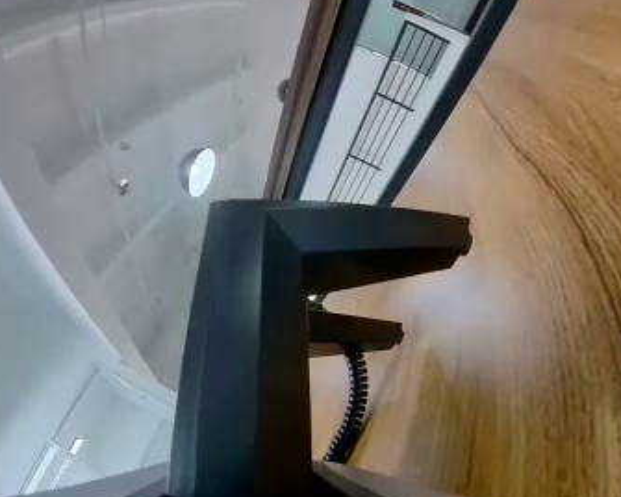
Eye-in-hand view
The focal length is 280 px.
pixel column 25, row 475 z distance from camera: 46.5 inches
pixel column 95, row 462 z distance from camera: 74.6 inches
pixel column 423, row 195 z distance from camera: 13.6 inches
